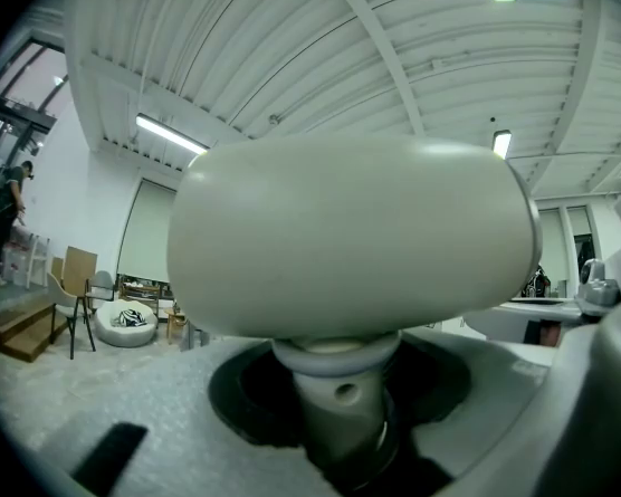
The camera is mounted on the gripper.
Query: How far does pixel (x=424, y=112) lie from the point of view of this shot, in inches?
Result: 49 inches
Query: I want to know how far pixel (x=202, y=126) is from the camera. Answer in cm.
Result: 163 centimeters
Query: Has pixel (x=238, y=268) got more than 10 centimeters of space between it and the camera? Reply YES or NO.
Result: NO
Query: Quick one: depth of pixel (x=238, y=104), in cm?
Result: 152 centimeters
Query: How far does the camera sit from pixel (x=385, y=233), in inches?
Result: 2 inches
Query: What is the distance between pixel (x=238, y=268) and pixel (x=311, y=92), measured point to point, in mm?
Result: 2039 millimeters
